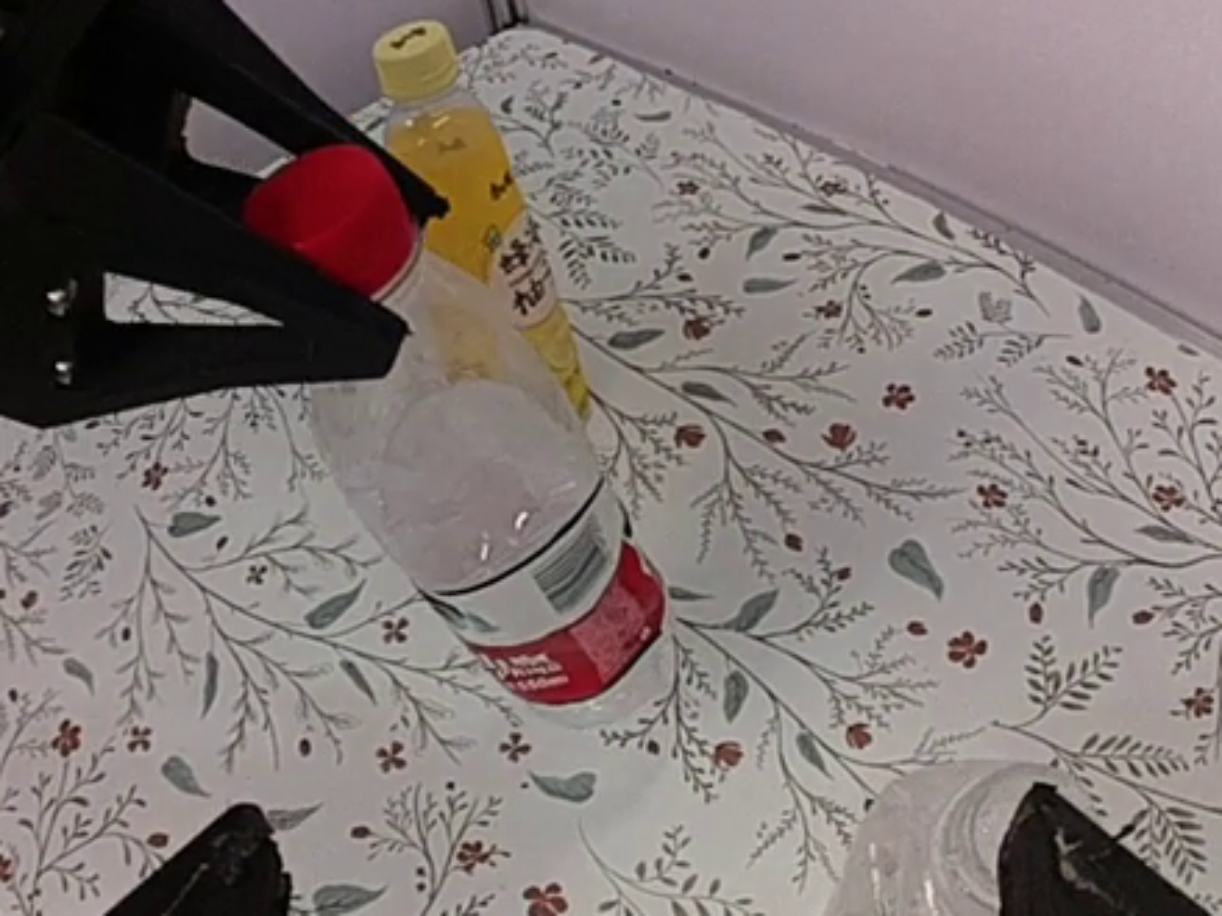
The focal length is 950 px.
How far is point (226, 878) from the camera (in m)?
0.08
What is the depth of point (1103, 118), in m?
0.46
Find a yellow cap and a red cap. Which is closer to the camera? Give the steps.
Yellow cap: pixel (416, 54), depth: about 32.7 cm
Red cap: pixel (335, 207), depth: about 16.7 cm
Compare the depths: 16.7 < 32.7
Closer to the camera: red cap
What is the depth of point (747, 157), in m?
0.62
